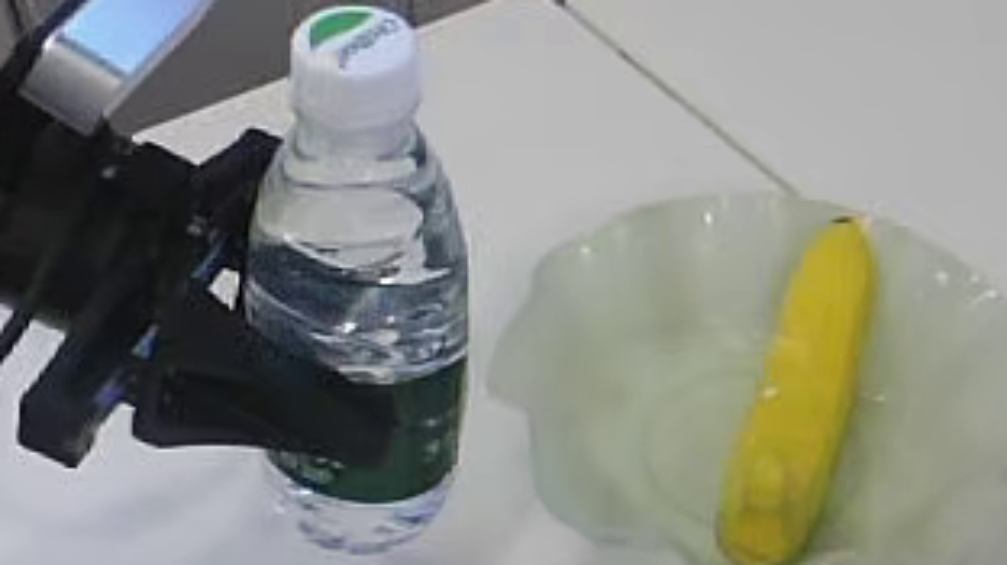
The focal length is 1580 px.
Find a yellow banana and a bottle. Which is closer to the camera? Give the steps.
Yellow banana: pixel (789, 443), depth ≈ 63.2 cm
Bottle: pixel (359, 269), depth ≈ 46.8 cm
Depths: 46.8 < 63.2
Closer to the camera: bottle
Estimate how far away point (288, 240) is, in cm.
46.8
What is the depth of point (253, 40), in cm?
150.3
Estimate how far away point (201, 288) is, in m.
0.479
